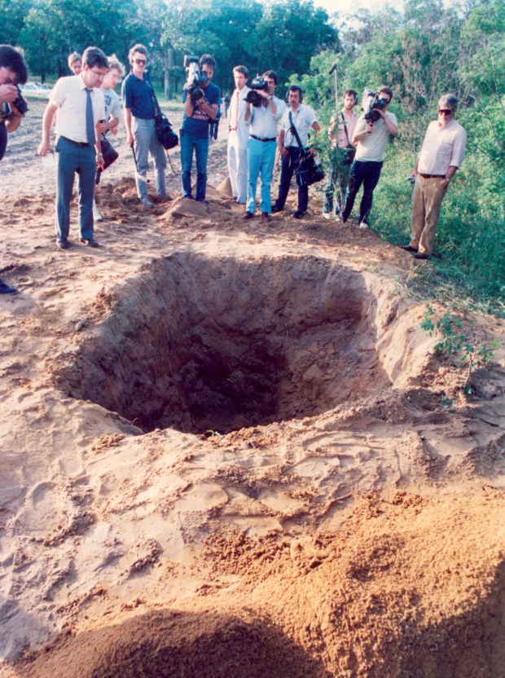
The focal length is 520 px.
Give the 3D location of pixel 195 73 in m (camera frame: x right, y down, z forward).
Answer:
(-0.69, -3.19, 6.25)

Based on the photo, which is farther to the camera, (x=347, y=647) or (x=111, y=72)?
(x=111, y=72)

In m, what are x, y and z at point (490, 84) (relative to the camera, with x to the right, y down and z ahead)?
(4.63, -4.94, 10.09)

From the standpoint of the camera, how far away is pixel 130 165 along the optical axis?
10547 mm

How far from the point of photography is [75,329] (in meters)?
4.04

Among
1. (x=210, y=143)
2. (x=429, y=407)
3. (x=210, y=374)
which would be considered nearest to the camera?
(x=429, y=407)

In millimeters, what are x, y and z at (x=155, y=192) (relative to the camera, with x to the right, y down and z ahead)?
(-1438, -2160, 7676)

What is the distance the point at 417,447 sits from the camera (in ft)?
10.3

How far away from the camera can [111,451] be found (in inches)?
118

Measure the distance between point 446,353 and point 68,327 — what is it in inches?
115

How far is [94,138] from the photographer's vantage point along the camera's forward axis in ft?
16.2

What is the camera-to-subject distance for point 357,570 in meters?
2.21

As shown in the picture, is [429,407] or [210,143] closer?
[429,407]

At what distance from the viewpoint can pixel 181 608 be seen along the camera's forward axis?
2.06 metres

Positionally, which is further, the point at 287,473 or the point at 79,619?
the point at 287,473

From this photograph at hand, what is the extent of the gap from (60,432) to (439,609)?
2.21 m

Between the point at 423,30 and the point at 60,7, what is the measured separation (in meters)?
21.0

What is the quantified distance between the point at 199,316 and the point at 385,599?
149 inches

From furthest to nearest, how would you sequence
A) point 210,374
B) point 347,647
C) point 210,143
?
point 210,143 > point 210,374 > point 347,647

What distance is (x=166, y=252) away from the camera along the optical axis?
546 centimetres

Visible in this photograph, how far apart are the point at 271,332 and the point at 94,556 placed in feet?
11.4

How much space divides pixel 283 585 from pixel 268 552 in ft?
0.74

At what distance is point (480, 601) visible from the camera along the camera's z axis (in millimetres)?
2145
